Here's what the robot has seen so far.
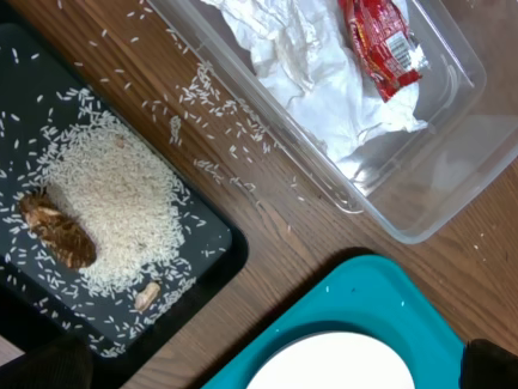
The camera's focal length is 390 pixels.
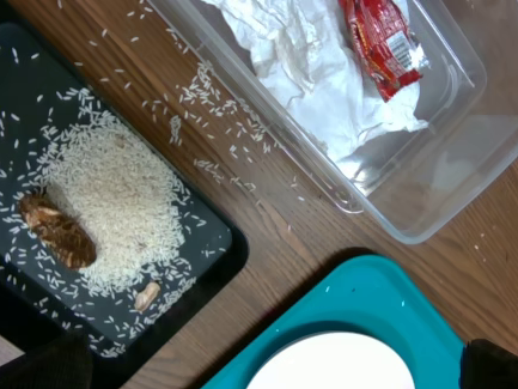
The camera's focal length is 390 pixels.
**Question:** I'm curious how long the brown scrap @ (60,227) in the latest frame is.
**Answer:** Approximately 74 mm.

